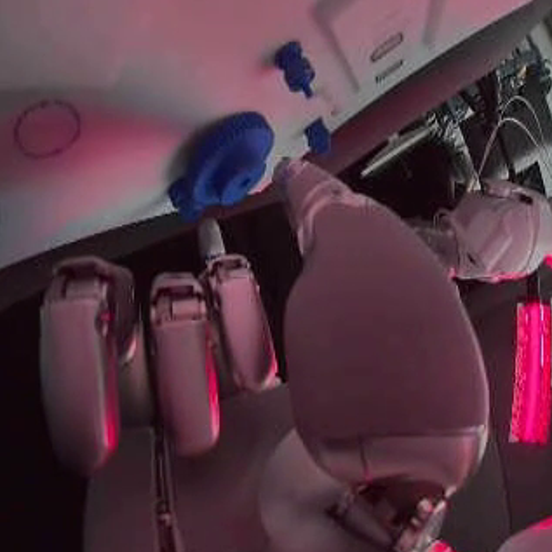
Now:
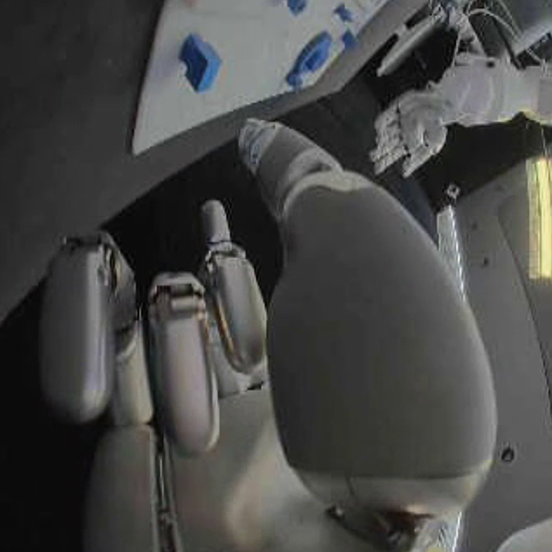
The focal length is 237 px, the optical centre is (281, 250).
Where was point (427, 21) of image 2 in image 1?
[419, 131]
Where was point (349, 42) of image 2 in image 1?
[331, 132]
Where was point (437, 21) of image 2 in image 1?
[430, 133]
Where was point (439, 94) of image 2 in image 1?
[459, 244]
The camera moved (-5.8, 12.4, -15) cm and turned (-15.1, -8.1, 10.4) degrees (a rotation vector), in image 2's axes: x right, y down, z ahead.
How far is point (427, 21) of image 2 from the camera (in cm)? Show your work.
Match in image 1: (419, 131)
Lens distortion: too large to triangulate
Depth ≈ 108.3 cm
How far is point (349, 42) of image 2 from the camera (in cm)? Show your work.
Match in image 1: (331, 132)
Lens distortion: too large to triangulate
Depth ≈ 31.6 cm
